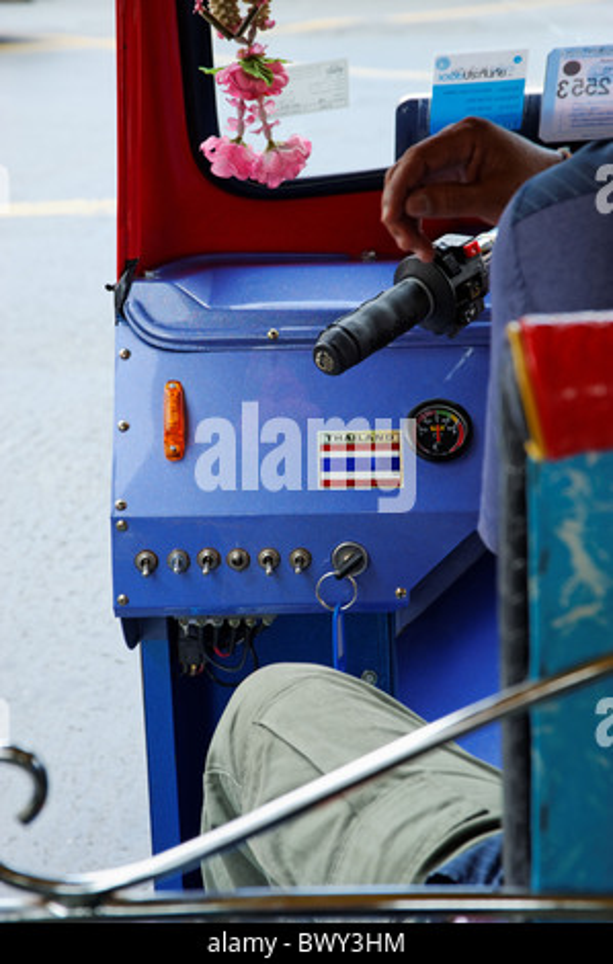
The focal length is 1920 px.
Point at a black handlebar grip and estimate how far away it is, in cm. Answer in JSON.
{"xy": [372, 327], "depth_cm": 154.2}
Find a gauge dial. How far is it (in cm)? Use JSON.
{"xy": [439, 429], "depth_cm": 167.0}
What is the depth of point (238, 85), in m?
1.760
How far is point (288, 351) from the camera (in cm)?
169.1
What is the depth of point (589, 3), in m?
1.774
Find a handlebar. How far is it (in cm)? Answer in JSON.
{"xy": [413, 302], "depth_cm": 157.6}
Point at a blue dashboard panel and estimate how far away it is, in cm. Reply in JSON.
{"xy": [279, 442], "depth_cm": 166.3}
